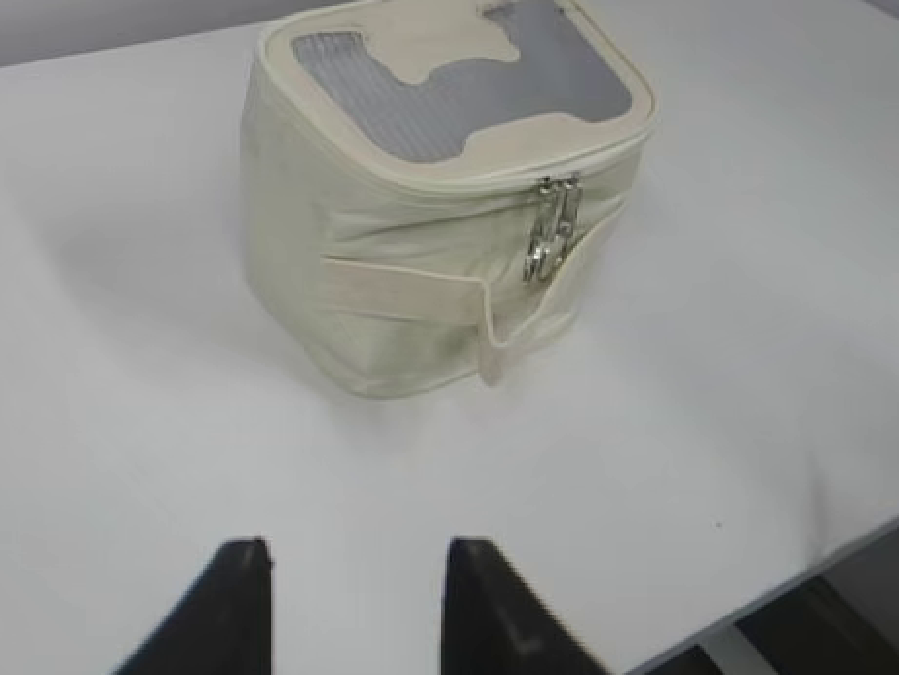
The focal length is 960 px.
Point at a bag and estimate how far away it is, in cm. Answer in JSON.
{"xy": [441, 141], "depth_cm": 44.5}
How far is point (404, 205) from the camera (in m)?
0.428
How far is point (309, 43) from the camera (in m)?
0.481
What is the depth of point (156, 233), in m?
0.593
